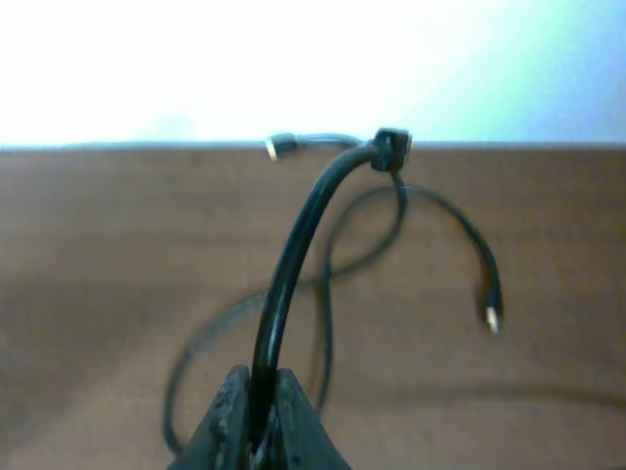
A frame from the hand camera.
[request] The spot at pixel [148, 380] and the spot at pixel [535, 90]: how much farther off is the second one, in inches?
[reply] About 2.9 inches.
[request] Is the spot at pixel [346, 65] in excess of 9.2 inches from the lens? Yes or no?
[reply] Yes.
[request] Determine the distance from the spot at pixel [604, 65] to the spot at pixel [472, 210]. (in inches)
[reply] About 5.6 inches.
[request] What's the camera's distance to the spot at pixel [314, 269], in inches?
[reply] About 13.4 inches.
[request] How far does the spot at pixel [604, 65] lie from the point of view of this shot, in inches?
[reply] About 13.6 inches.
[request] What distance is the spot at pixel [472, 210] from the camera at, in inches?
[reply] About 14.7 inches.
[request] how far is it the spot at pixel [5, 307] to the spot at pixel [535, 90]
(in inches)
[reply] About 18.2 inches.
